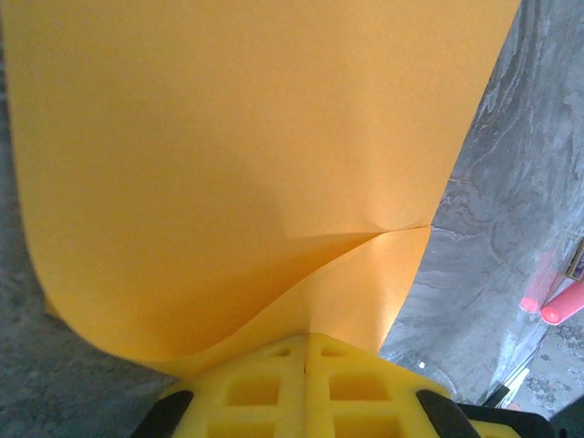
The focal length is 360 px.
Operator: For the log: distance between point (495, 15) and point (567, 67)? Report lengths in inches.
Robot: Approximately 3.0 inches.
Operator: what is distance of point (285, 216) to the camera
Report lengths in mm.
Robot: That's 70 millimeters.
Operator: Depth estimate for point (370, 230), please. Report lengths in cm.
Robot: 9.1 centimeters or so.
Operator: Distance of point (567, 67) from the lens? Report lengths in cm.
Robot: Its depth is about 13.9 centimeters.
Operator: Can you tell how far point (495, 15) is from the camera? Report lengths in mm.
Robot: 89 millimeters, roughly.
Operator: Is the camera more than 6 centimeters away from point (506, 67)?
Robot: Yes
